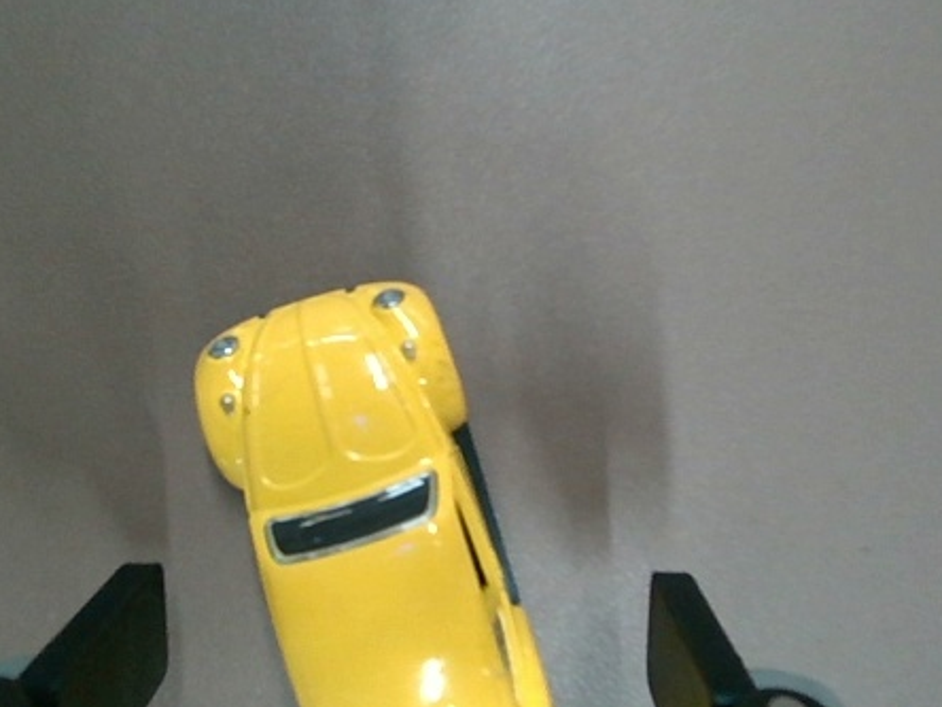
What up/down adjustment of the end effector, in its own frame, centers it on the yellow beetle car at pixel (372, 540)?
Up 2.6 cm.

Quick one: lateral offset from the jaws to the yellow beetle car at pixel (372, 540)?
Left 0.4 cm.

